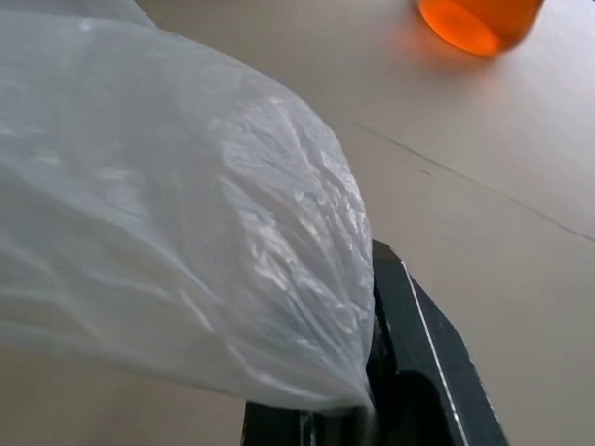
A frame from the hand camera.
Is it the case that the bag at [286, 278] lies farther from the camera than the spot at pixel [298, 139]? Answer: no
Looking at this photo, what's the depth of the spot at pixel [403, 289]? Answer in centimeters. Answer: 6.9 centimeters
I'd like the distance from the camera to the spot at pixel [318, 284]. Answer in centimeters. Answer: 6.4 centimeters
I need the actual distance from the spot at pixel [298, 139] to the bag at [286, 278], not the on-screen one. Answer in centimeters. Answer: 3.6 centimeters
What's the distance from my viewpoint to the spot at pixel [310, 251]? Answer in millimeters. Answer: 67 millimeters
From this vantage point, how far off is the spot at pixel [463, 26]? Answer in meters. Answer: 0.294 meters
